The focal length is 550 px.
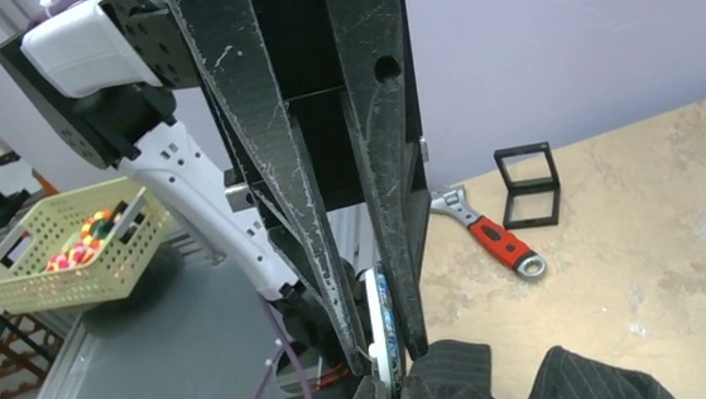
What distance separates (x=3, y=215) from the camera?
1.599 meters

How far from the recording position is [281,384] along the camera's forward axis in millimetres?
660

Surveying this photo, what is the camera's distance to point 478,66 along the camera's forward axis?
2.402ft

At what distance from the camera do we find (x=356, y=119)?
0.159 m

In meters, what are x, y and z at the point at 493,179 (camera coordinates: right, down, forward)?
(0.203, -0.028, 0.782)

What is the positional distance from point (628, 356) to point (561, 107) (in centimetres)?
38.4

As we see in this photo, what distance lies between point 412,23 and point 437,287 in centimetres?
33.3

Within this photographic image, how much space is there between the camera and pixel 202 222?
542mm

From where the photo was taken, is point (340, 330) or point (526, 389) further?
point (526, 389)

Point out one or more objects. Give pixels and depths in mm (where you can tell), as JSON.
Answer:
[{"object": "yellow basket", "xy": [61, 268]}, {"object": "red-handled wrench", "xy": [494, 239], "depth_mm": 679}]

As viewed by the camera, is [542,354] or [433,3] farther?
[433,3]

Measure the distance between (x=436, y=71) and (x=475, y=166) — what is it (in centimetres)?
16.4

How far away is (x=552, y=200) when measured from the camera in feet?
2.281

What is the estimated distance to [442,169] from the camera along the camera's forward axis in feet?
2.734

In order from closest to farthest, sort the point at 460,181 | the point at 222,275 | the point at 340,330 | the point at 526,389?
the point at 340,330, the point at 526,389, the point at 460,181, the point at 222,275

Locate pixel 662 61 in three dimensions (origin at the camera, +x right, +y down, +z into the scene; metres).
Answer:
(0.413, -0.185, 0.709)

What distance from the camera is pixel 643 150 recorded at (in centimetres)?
68.9

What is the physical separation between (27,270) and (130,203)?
0.281m
